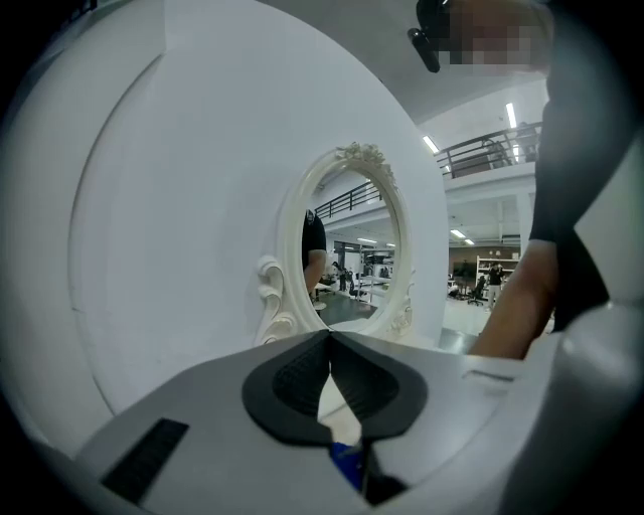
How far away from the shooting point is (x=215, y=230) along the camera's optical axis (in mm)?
296

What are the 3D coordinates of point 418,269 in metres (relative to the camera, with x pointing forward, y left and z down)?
(0.694, -0.471, 0.065)

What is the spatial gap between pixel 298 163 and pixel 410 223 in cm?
50.5

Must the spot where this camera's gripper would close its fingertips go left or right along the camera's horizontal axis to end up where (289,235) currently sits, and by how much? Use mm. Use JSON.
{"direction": "left", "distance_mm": 89}

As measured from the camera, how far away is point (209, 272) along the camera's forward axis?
29.1 centimetres

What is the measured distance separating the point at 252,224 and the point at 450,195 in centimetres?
358.1

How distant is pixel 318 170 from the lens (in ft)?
1.217

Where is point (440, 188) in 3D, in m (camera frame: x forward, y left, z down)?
(0.999, -0.940, -0.553)

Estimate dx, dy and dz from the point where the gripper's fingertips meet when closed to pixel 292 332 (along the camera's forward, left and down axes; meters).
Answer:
(0.239, 0.088, 0.136)

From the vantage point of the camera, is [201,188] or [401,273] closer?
[201,188]

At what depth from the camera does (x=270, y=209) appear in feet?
1.173

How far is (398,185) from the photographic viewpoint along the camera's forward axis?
0.620 metres

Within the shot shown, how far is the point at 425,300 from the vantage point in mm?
748

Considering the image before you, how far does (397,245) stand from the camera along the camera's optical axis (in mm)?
627

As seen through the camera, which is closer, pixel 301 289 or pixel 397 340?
pixel 301 289

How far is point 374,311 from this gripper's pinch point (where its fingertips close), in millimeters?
536

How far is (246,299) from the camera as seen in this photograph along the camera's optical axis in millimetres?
332

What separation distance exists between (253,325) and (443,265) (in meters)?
1.201

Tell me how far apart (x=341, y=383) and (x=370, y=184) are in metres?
0.618

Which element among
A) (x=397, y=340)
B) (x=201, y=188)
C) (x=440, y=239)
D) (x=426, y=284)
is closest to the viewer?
(x=201, y=188)

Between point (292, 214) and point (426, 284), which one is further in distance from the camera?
point (426, 284)

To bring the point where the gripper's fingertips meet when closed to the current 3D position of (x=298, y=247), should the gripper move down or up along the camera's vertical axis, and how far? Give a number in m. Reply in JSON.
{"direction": "up", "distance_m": 0.073}

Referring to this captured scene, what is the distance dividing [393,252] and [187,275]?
71.5cm

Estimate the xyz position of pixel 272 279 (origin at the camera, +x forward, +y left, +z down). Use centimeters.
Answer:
(32.9, 11.8, 5.2)

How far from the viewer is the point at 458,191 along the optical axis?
87.53 inches

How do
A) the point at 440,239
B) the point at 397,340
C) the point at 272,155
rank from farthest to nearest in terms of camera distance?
the point at 440,239 → the point at 397,340 → the point at 272,155

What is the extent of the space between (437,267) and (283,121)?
1.103 meters
